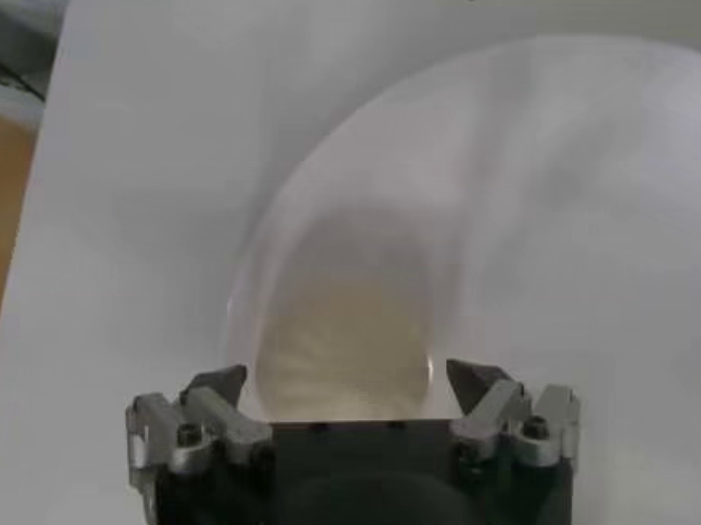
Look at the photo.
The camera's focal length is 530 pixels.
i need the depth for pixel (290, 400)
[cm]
26.0
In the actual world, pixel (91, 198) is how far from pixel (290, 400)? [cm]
14.8
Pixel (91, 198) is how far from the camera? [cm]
27.4
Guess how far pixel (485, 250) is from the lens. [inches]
10.3
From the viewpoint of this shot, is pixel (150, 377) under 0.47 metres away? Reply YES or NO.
YES
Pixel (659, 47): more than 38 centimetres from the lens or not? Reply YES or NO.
NO
